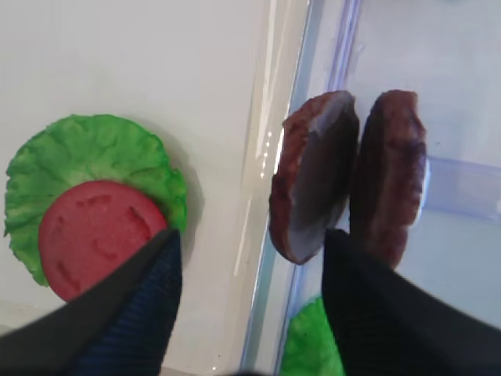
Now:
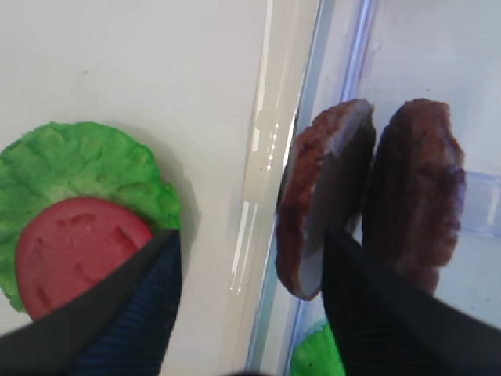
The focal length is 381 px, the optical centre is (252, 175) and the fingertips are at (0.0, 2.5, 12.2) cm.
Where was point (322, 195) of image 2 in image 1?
[308, 168]
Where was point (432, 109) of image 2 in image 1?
[401, 96]
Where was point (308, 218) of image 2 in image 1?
[296, 186]
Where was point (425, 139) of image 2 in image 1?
[393, 119]
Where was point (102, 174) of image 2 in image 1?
[117, 161]
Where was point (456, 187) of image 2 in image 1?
[418, 156]
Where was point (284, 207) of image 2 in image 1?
[276, 179]
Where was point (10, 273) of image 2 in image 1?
[33, 251]
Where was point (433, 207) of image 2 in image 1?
[399, 174]
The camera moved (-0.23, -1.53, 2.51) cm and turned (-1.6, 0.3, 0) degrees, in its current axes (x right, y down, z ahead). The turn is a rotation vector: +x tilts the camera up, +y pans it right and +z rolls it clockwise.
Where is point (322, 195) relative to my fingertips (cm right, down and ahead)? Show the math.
In image 1: (308, 168)
Lens distortion: small
Without the rotation = (308, 168) rotated by (1.6, -0.3, 0) degrees = (306, 157)
Parallax in y = 157 - 195 = -38 px
Pixels from centre = 157 - 175 = -18 px
Depth = (focal length · move down - pixels from centre · move ahead) / parallax = (381 · (-1.53) - (-18) · 2.51) / (-38) = (-582.93 - (-45.18)) / (-38) = -537.75 / (-38) = 14.2 cm
Right of the camera = (x - centre x) · depth / focal length = (322 - 252) · 14.2 / 381 = 2.6 cm
Down from the camera = (y - centre y) · depth / focal length = (195 - 175) · 14.2 / 381 = 0.7 cm
From the fingertips = (right, down, depth) - fingertips = (2.6, 0.7, 14.2) - (0.0, 2.5, 12.2) = (2.6, -1.8, 2.0) cm
Between the fingers? no
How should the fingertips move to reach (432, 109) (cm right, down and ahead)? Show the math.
In image 1: (401, 96)
Lens distortion: small
Without the rotation = (401, 96) rotated by (1.6, -0.3, 0) degrees = (400, 85)
Parallax in x = 400 - 432 = -32 px
Pixels from centre = 400 - 252 = 148 px
Depth = (focal length · move right - pixels from centre · move ahead) / parallax = (381 · (-0.23) - 148 · 2.51) / (-32) = (-87.63 - 371.48) / (-32) = -459.11 / (-32) = 14.3 cm
Right of the camera = (x - centre x) · depth / focal length = (432 - 252) · 14.3 / 381 = 6.8 cm
Down from the camera = (y - centre y) · depth / focal length = (109 - 175) · 14.3 / 381 = -2.5 cm
From the fingertips = (right, down, depth) - fingertips = (6.8, -2.5, 14.3) - (0.0, 2.5, 12.2) = (6.8, -5.0, 2.1) cm
Between the fingers? no
